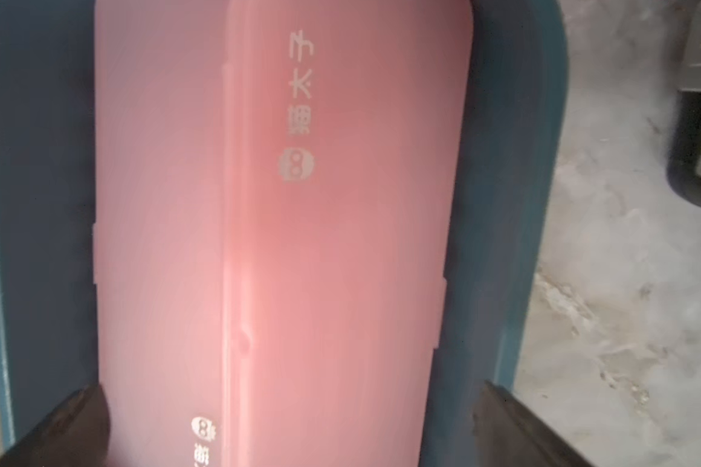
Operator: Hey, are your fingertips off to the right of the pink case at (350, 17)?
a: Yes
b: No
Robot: b: No
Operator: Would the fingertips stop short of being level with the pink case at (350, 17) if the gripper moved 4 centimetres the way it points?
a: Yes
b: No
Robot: a: Yes
